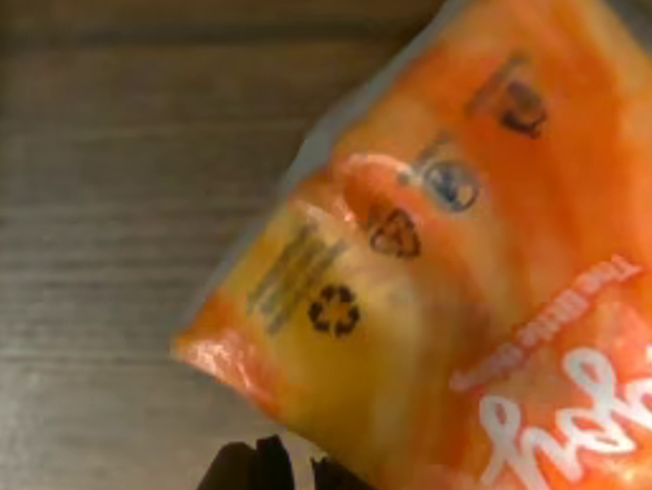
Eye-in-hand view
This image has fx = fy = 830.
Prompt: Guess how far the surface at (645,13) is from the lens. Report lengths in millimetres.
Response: ~84 mm

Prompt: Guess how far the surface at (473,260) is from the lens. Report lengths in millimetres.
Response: ~80 mm

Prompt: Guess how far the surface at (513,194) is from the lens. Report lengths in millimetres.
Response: ~78 mm

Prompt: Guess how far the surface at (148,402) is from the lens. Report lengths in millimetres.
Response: ~115 mm

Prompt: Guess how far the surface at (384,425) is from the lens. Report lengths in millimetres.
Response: ~85 mm

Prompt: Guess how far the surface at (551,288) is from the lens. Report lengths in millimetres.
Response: ~79 mm

